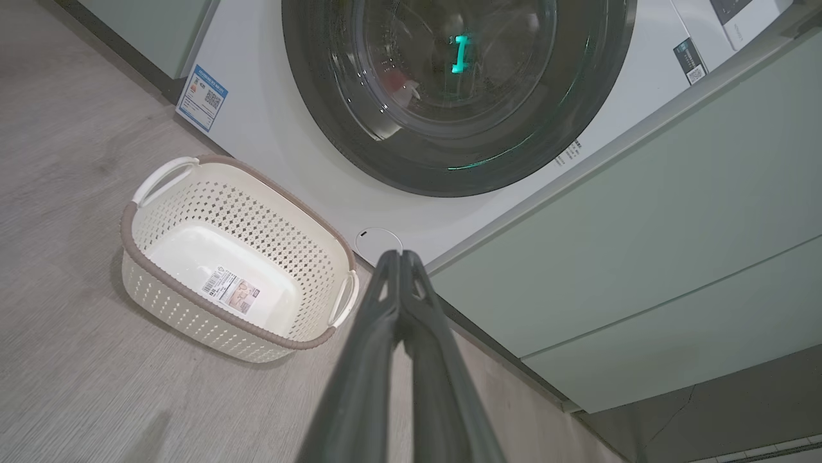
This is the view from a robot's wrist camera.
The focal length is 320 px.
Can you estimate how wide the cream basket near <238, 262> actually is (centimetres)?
roughly 30.3 cm

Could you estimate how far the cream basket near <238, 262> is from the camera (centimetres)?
roughly 56.6 cm

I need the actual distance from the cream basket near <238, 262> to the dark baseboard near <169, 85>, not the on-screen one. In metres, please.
roughly 0.399 m

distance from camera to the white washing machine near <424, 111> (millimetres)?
roughly 559 mm

